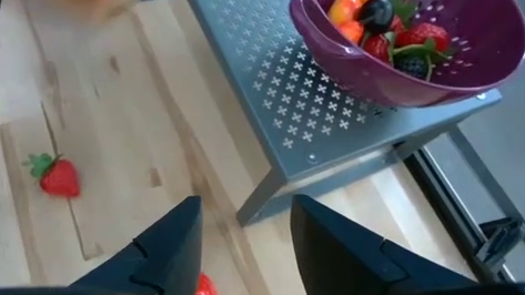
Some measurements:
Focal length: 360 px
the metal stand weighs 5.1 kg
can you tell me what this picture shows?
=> a gripper's view of a wooden surface with a strawberry lying on it, next to a grey metal stand holding a purple colander of fruit.
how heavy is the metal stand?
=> 5.1 kg
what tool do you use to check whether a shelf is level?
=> a spirit level
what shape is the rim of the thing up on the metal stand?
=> its rim is round.
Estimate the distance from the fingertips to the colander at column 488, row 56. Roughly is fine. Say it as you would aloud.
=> nine inches
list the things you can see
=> purple colander, fruit, grey metal stand, wooden surface, black gripper fingers
